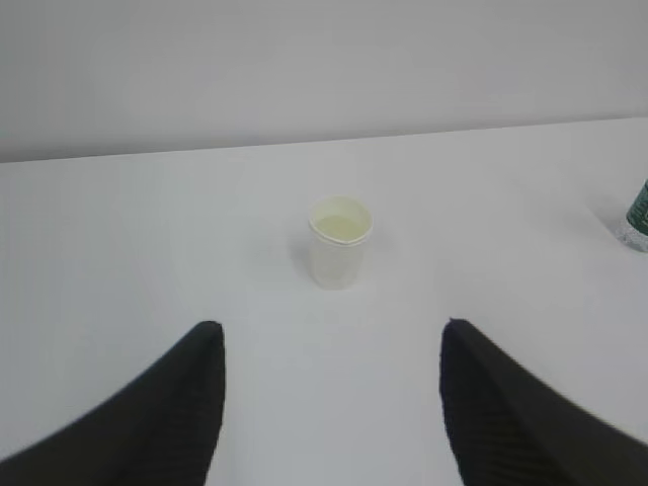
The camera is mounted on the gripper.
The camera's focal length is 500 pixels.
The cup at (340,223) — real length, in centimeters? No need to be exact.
about 10 centimetres
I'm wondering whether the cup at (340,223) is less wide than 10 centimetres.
yes
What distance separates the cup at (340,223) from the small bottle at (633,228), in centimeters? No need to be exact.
about 36 centimetres
